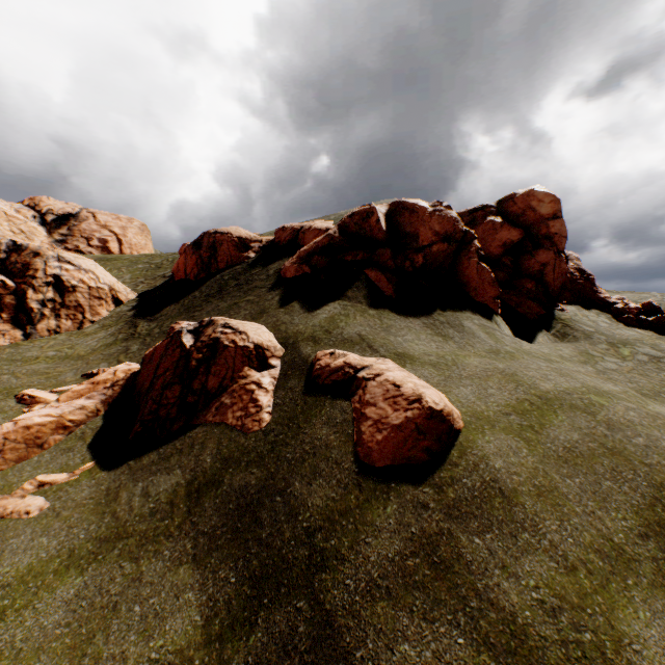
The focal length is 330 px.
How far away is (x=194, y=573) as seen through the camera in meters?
6.99

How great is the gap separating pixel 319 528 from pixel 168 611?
3.22 metres

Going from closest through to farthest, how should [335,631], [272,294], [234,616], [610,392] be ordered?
[335,631] < [234,616] < [610,392] < [272,294]

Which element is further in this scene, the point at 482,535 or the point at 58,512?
the point at 58,512

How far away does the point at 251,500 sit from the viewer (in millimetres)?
7883

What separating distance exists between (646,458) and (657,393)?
7.03 m

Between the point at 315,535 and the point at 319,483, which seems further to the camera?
the point at 319,483

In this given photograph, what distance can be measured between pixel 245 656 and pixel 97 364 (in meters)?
14.9

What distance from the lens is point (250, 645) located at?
570 centimetres

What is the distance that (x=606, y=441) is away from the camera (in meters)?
8.86

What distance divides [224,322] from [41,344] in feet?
42.3

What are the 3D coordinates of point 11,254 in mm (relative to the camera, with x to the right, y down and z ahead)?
(-18844, -4612, 19547)

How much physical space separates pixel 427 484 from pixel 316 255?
12524 millimetres

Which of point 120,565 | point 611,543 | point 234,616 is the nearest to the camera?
point 234,616

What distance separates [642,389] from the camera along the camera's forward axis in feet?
44.1

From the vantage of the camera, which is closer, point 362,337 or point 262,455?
point 262,455

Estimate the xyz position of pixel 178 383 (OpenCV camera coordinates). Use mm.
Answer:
(-5217, 1739, 11242)

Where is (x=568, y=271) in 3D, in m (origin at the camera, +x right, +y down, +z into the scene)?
(17.31, -4.45, 24.34)

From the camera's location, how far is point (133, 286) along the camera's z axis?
26.9 m

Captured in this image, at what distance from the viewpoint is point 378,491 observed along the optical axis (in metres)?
7.30

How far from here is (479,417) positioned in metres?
8.98

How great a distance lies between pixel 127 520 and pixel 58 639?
2.31 meters

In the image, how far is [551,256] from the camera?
73.5ft
